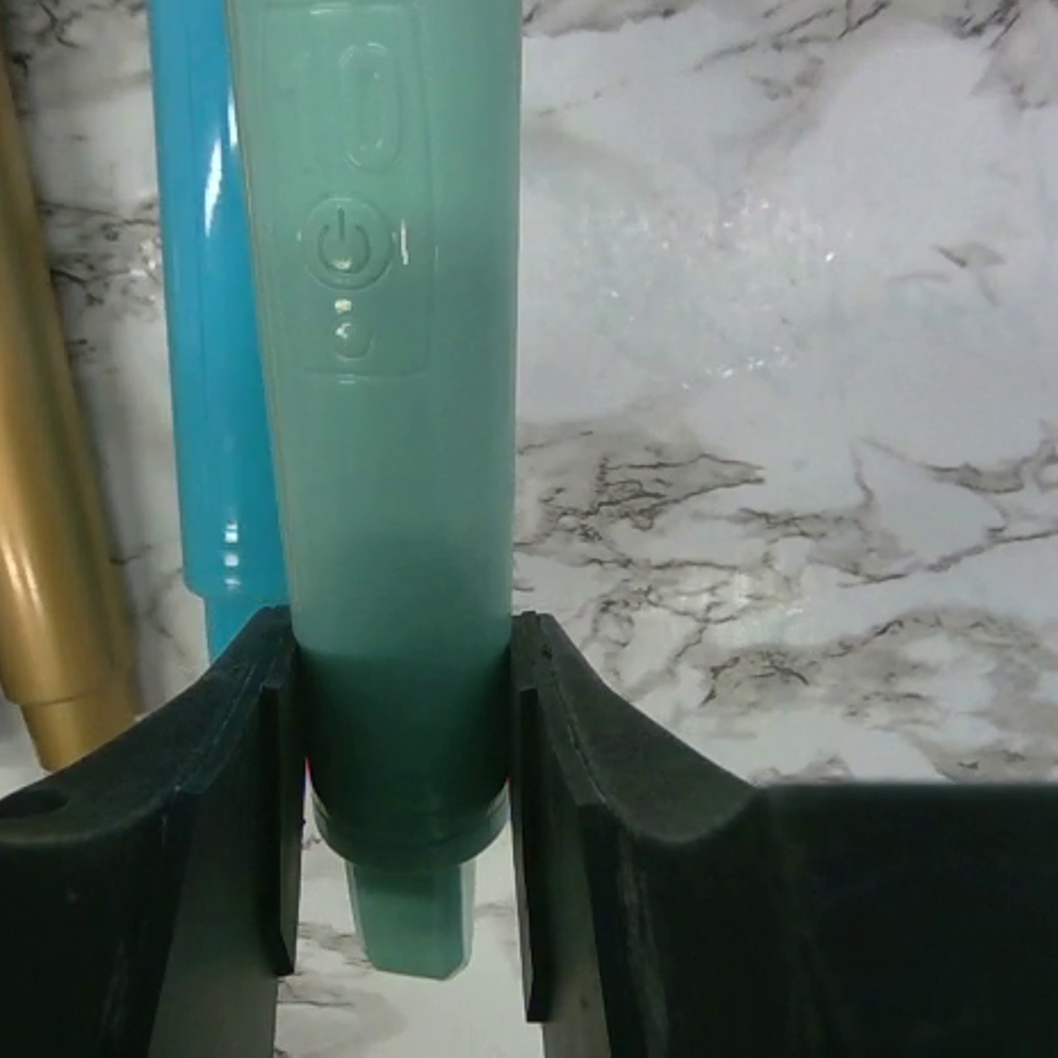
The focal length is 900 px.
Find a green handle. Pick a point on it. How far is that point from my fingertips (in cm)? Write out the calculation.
Where the fingertips would meet: pixel (416, 634), depth ≈ 14.9 cm
Green handle: pixel (372, 67), depth ≈ 9.0 cm
Forward = object depth - fingertip depth = 9.0 - 14.9 = -5.9 cm
Right of the fingertips ≈ -0.2 cm
Down from the fingertips ≈ -6.5 cm
Straight-line distance = sqrt(forward^2 + right^2 + down^2) = sqrt((-5.9)^2 + (-0.2)^2 + (-6.5)^2) = 8.8 cm
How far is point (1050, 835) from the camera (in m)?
0.032
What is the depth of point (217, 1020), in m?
0.081
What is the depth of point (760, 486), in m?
0.217
